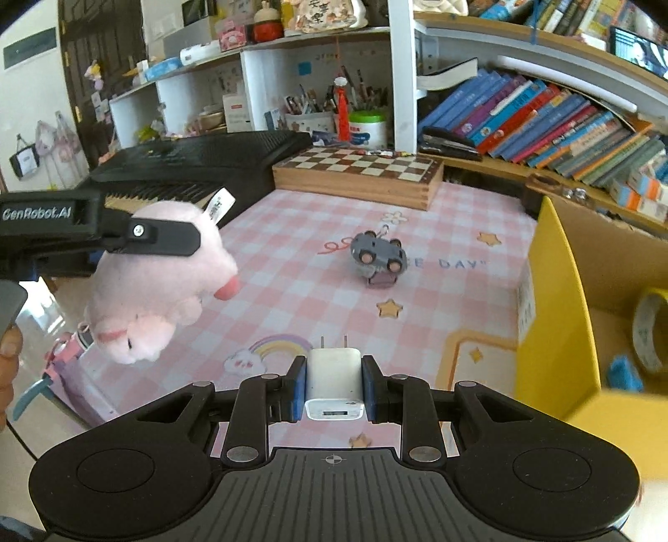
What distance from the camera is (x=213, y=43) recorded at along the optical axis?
2.066 feet

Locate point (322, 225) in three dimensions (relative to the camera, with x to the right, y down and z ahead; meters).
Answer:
(-0.019, -0.091, 0.446)

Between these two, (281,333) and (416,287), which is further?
(416,287)

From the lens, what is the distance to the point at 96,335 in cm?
13.6

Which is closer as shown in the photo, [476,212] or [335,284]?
[335,284]

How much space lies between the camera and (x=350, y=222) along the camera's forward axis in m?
0.446

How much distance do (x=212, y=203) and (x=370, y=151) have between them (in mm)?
471

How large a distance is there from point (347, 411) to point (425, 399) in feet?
0.150

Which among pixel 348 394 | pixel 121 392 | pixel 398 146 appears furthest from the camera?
pixel 398 146

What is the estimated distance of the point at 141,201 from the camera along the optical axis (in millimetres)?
587

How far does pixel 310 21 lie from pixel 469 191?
0.453 m

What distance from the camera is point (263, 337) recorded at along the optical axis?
0.291 metres

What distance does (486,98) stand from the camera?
481mm

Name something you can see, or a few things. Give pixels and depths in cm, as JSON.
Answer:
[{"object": "yellow box", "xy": [555, 317], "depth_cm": 17.0}]

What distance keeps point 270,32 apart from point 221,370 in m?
0.719

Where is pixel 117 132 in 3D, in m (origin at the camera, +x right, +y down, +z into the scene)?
(-0.925, -0.661, 0.958)

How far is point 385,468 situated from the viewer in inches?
2.05

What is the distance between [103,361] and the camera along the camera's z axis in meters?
0.272
